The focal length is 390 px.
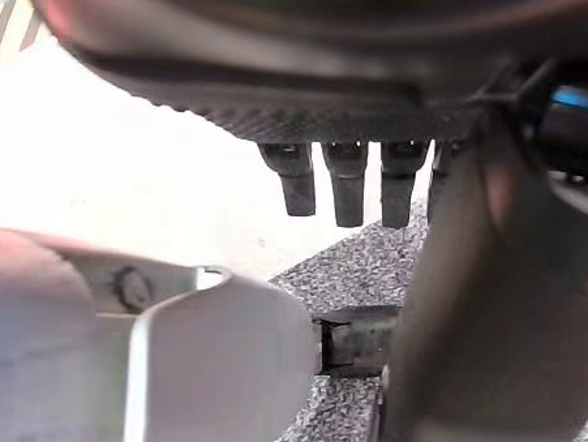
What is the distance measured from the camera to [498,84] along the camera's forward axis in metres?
0.052

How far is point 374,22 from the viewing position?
0.163 feet

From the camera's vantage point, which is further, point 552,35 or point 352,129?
point 352,129

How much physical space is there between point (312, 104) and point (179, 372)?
0.271 ft

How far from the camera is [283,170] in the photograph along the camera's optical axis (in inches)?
5.75

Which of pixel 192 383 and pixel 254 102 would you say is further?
pixel 192 383

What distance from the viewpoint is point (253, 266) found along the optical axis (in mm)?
408

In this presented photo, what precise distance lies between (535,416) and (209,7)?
0.073 m

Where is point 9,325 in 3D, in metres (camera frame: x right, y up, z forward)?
(-0.054, -0.020, 0.085)

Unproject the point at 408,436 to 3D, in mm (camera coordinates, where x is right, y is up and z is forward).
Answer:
(20, -38, 66)

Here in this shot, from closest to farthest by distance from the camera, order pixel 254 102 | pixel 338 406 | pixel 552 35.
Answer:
pixel 552 35, pixel 254 102, pixel 338 406

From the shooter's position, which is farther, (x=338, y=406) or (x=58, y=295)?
(x=338, y=406)

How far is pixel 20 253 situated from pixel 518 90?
0.102 m

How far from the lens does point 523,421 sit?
5.6cm

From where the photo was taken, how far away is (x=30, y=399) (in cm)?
8.8

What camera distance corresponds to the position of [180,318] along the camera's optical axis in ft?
0.374

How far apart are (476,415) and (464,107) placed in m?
0.048

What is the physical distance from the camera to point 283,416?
154mm

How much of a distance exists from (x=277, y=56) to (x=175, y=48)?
0.013m

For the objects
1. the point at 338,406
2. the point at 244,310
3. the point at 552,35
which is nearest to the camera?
the point at 552,35

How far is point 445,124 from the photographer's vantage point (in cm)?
6.8

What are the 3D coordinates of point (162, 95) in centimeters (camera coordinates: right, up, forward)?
(-2.1, 2.0, 6.9)

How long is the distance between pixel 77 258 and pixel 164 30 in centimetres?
7.2
